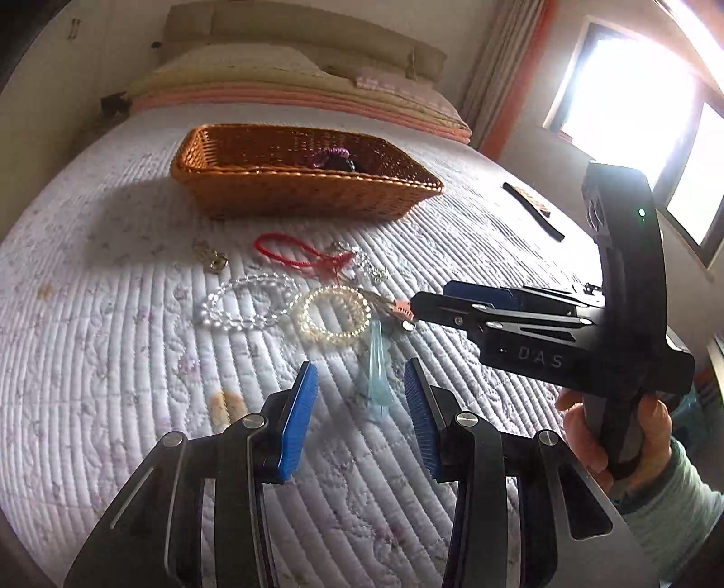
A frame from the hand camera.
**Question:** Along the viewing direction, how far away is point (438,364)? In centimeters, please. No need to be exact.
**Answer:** ~19 cm

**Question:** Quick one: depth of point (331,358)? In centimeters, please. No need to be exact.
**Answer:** ~17 cm

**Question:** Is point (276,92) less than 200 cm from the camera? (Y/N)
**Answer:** Y

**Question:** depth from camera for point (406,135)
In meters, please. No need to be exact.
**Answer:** ~0.95 m

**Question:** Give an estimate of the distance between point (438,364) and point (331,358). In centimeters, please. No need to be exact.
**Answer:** ~8 cm

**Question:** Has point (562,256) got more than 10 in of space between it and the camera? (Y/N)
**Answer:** Y

